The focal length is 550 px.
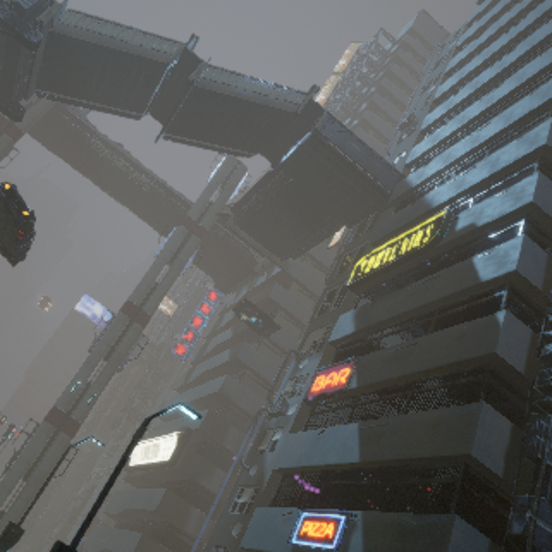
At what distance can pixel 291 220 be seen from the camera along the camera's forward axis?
36.2 metres

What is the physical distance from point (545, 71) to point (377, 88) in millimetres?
38364

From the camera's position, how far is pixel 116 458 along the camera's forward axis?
62477 mm

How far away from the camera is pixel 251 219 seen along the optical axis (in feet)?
123

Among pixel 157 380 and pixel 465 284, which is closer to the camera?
pixel 465 284

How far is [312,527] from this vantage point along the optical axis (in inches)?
645

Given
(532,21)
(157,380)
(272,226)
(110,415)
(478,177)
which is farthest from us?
(110,415)

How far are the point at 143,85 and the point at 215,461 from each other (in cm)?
2469

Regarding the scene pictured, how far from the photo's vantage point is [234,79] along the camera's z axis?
28.8m

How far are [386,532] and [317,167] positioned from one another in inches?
858

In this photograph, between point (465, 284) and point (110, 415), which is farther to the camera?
point (110, 415)

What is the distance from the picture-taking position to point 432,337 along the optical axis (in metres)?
18.1

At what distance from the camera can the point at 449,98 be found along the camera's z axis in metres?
32.1

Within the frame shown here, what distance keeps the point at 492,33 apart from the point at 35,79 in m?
25.3

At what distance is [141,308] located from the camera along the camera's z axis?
3862 centimetres

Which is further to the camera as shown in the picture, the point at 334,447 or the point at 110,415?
the point at 110,415

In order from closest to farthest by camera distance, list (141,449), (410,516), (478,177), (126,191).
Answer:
(410,516) < (478,177) < (141,449) < (126,191)

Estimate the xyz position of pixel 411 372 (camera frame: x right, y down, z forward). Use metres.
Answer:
(4.04, 2.99, 17.80)

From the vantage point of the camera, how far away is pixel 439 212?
24408 millimetres

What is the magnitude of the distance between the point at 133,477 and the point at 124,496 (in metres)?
1.71

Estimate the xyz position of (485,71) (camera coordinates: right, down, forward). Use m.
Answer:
(10.41, -10.45, 30.22)

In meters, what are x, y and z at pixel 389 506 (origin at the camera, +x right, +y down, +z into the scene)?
(2.90, 6.16, 15.20)

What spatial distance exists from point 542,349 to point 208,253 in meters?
35.4
